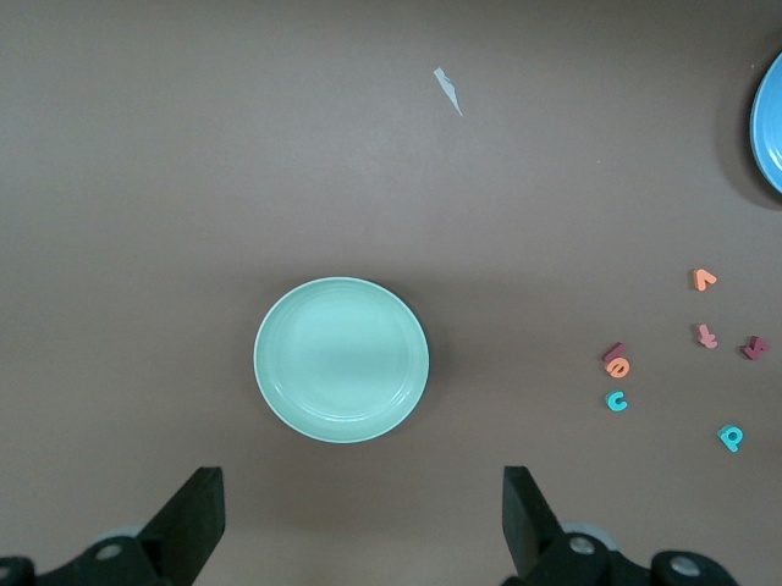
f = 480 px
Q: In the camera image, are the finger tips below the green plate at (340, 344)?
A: yes
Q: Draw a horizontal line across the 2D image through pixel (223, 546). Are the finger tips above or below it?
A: above
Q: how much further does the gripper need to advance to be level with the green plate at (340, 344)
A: 38.6 cm
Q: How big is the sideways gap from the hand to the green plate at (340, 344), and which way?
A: left 5.4 cm
